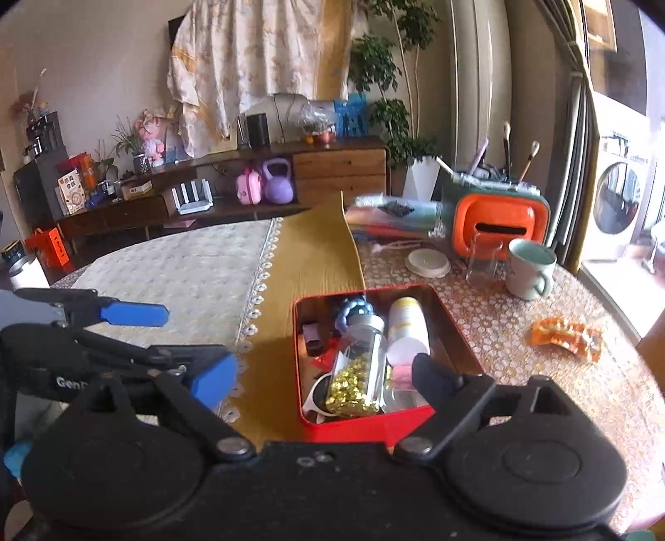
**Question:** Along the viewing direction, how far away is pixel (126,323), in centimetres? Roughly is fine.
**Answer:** 19 centimetres

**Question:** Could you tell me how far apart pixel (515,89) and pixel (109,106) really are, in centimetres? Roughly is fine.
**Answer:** 268 centimetres

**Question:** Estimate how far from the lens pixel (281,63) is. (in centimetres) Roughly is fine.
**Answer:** 142 centimetres

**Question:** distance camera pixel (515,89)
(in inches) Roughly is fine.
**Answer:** 47 inches

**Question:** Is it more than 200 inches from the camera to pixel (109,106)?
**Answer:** No

